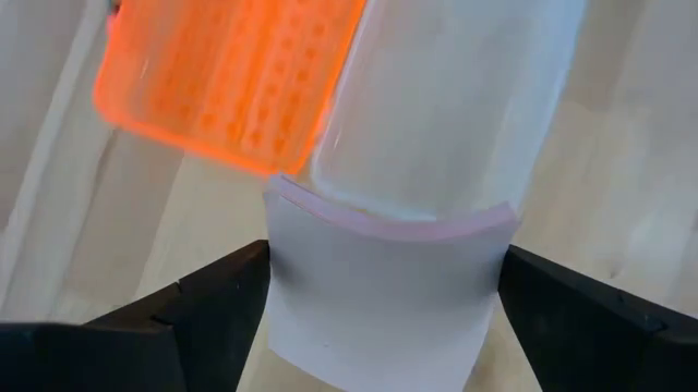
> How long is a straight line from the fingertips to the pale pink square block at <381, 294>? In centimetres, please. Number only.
1.3
